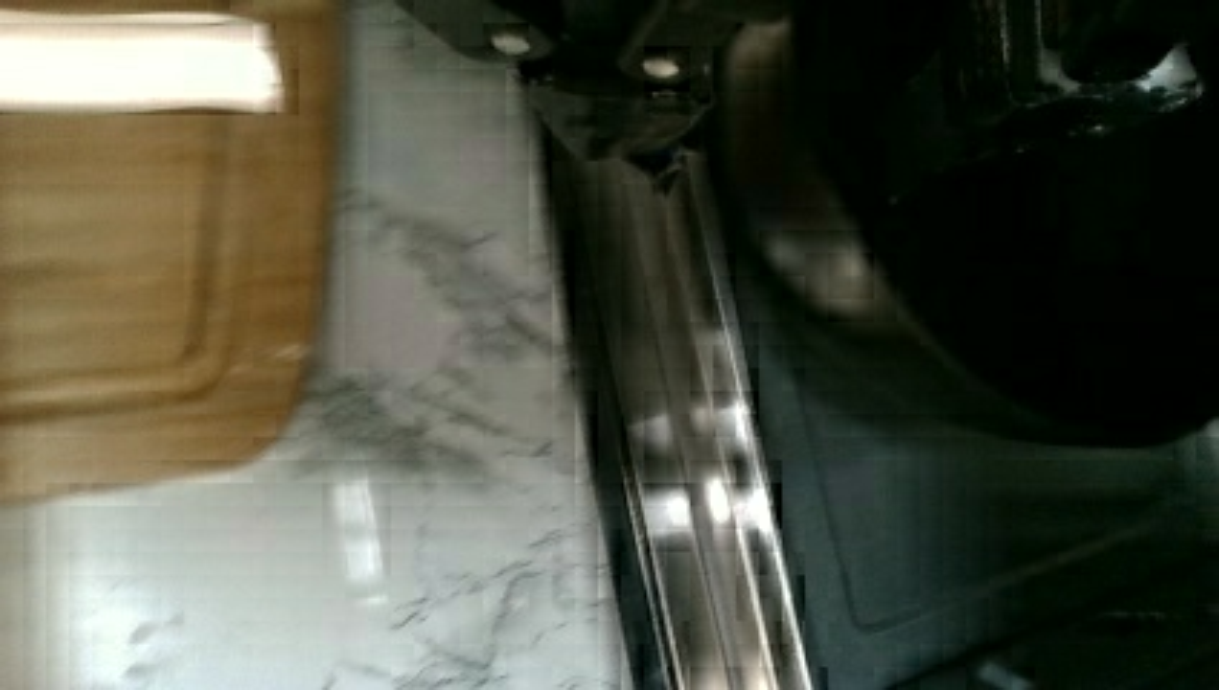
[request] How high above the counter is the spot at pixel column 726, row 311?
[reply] 48 millimeters
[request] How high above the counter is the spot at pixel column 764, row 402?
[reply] 43 millimeters
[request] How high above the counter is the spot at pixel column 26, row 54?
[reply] 16 millimeters
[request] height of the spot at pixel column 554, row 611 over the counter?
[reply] 0 millimeters
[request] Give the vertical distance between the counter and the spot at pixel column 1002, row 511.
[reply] 35 millimeters
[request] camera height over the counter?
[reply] 226 millimeters
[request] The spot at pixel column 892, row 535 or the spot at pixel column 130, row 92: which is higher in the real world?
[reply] The spot at pixel column 892, row 535
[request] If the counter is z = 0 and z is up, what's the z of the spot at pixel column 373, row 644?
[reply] 0 millimeters
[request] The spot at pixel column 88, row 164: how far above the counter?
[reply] 17 millimeters
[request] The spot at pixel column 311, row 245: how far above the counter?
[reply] 17 millimeters
